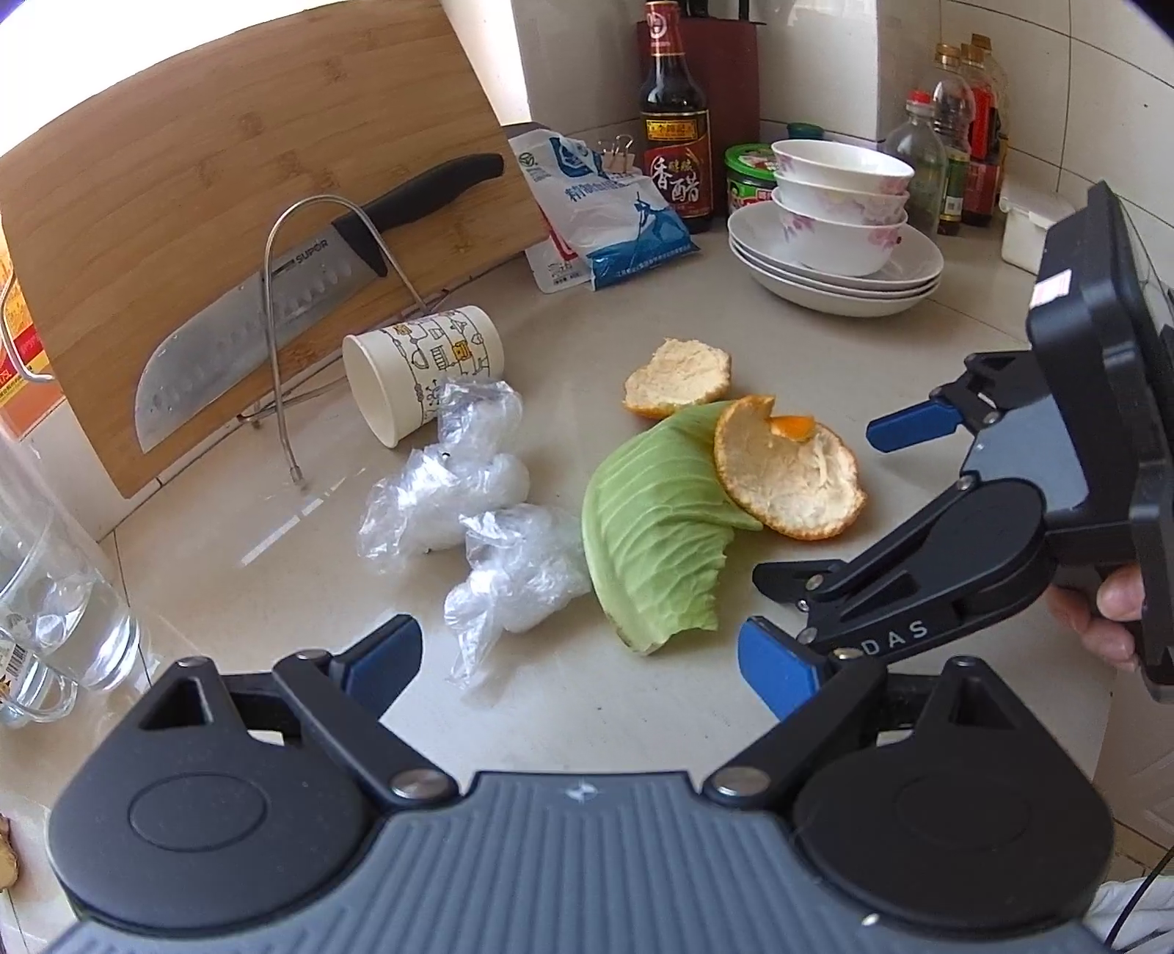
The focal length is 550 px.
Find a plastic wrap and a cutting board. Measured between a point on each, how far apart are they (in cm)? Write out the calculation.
Plastic wrap: pixel (527, 561), depth ≈ 21.4 cm
Cutting board: pixel (230, 120), depth ≈ 22.6 cm
Difference in the image plane ≈ 32.4 cm
Depth difference = 22.6 − 21.4 = 1.2 cm
Distance = √(difference in the image plane² + depth difference²) = √(32.4² + 1.2²) = 32.4 cm
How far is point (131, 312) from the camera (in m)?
0.217
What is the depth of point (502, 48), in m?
0.382
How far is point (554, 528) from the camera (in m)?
0.224
